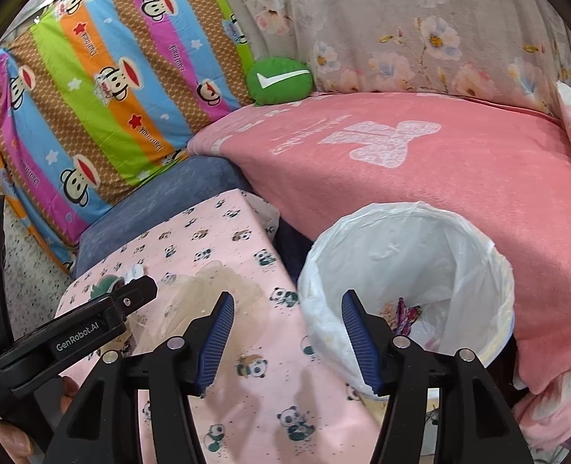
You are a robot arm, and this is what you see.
the point at (277, 178) compared to the point at (394, 214), nearer ... the point at (394, 214)
dist the point at (435, 174) to the point at (277, 178) ... 37.4 cm
larger camera distance the point at (237, 362) or the point at (435, 174) ... the point at (435, 174)
the point at (328, 428) z-depth ... 14.8 cm
line length the point at (237, 362) to the point at (328, 428) ... 12.0 cm
est. distance the point at (353, 115) to the point at (203, 209) ... 50.4 cm
camera-to-point at (353, 115) distance ... 62.7 cm
